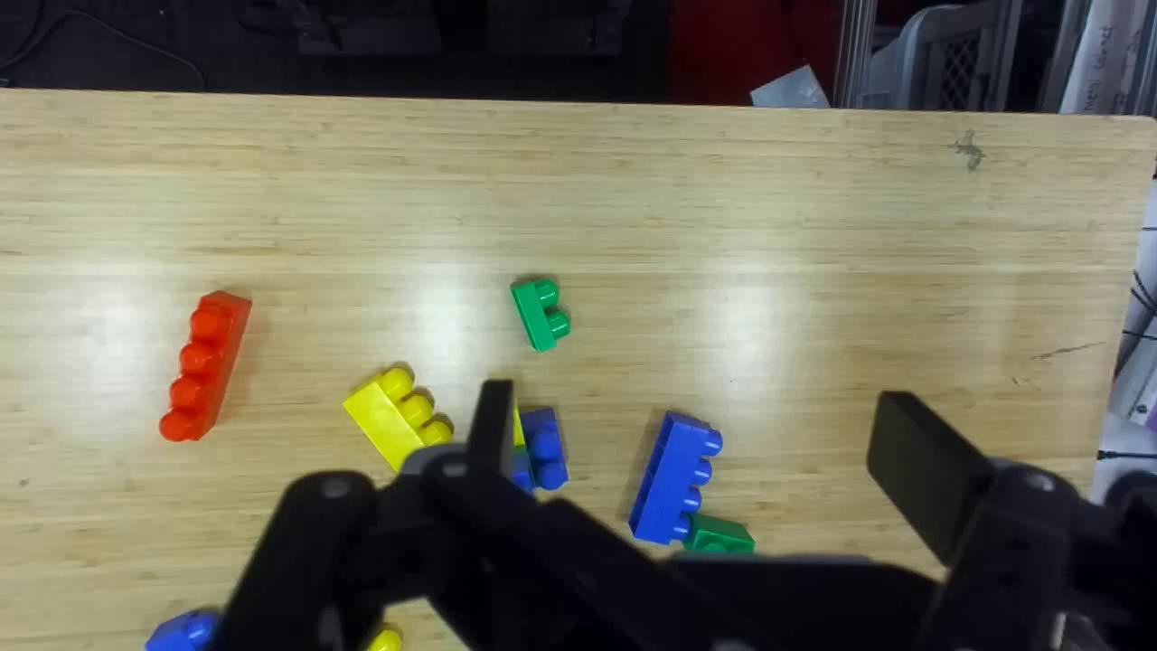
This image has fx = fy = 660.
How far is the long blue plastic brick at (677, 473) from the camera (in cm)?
67.0
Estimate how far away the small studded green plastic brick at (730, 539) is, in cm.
65.0
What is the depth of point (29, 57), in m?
1.582
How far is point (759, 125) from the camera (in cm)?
61.4
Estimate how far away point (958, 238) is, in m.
0.662
